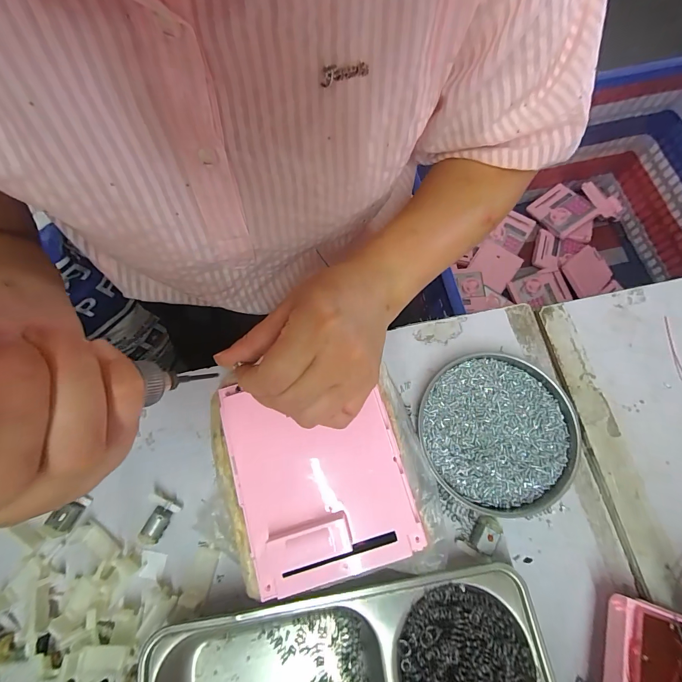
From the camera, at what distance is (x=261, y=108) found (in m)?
0.202

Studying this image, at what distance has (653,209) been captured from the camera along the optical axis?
103.0 centimetres

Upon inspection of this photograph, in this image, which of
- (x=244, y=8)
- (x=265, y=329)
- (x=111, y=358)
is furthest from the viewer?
(x=265, y=329)

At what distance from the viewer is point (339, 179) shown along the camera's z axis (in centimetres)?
24.0

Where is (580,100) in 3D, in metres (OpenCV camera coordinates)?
(0.169, -0.170, 0.244)

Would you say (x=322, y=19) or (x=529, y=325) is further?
(x=529, y=325)

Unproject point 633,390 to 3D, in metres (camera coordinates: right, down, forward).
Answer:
(0.276, 0.047, 0.326)

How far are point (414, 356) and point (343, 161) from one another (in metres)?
0.191

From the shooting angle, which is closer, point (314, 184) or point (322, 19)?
point (322, 19)

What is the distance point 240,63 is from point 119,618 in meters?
0.398

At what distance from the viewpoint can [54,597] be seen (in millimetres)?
283

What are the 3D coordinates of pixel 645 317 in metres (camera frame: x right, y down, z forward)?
(0.306, -0.024, 0.347)

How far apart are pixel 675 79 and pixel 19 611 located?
151.6 cm

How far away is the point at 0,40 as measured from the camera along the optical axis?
5.49 inches

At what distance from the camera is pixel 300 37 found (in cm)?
17.3

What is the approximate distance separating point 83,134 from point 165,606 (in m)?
0.333

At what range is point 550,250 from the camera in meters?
1.065

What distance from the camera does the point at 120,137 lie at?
181 mm

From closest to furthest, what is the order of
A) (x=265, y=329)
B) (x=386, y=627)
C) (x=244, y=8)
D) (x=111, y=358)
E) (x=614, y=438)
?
(x=111, y=358), (x=244, y=8), (x=265, y=329), (x=386, y=627), (x=614, y=438)

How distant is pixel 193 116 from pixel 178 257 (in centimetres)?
9.2

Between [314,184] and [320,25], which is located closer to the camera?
[320,25]

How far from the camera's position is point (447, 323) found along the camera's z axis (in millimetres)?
354

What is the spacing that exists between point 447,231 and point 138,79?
21.6 cm
